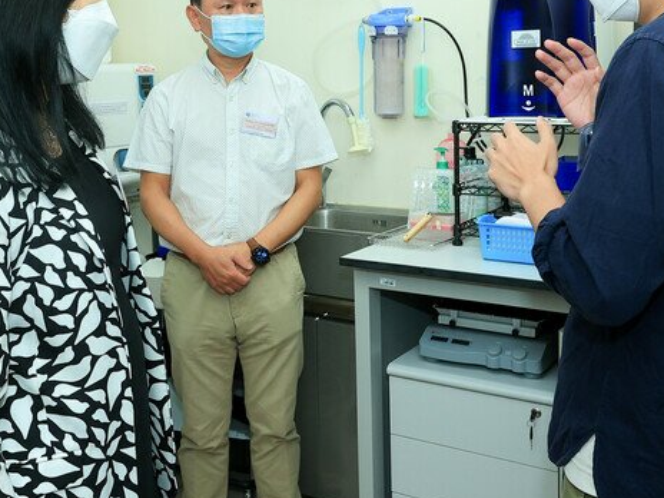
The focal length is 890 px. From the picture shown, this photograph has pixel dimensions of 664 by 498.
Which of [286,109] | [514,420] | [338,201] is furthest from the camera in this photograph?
[338,201]

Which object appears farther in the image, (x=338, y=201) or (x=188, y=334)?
(x=338, y=201)

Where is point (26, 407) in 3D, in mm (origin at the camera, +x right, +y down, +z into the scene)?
(-378, 195, 1089)

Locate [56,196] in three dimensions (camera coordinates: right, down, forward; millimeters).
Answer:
(-348, -65, 1096)

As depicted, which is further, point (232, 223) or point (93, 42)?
point (232, 223)

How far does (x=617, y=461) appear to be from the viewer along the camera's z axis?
1286mm

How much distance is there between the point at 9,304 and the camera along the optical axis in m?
1.04

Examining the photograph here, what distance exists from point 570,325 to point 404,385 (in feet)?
2.91

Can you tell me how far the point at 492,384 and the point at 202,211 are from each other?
899mm

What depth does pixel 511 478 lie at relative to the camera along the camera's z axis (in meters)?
2.13

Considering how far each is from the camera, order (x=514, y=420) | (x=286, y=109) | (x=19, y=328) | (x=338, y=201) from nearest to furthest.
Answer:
(x=19, y=328)
(x=514, y=420)
(x=286, y=109)
(x=338, y=201)

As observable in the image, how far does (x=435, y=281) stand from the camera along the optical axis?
2.17m

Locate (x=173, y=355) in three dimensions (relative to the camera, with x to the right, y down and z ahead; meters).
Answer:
(-0.45, 0.30, 2.50)

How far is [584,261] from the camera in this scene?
1179 mm

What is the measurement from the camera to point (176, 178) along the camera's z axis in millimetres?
2476

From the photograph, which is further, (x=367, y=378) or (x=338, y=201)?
(x=338, y=201)

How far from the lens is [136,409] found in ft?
4.13

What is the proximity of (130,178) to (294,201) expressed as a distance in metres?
0.88

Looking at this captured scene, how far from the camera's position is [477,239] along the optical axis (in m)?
2.40

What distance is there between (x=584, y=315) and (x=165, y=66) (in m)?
2.50

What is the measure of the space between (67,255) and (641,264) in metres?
0.71

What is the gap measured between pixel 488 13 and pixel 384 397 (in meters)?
1.13

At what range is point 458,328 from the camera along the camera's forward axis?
2.31m
